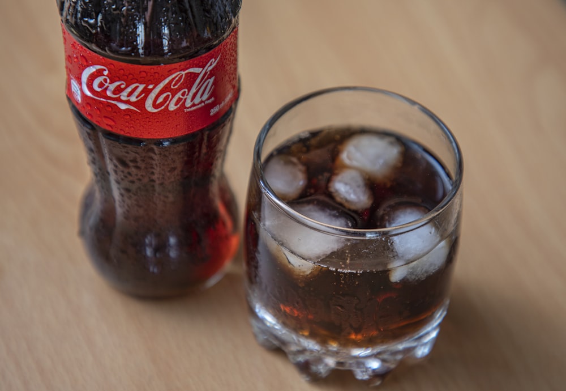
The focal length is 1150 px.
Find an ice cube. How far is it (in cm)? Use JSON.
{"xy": [303, 233], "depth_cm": 42.0}
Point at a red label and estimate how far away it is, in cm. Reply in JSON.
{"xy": [153, 90], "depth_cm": 41.1}
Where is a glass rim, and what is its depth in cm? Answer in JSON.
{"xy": [356, 230], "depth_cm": 40.5}
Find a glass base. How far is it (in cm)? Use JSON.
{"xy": [344, 357], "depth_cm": 45.0}
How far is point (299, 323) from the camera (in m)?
0.443
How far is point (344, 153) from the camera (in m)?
0.472
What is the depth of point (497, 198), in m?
0.525
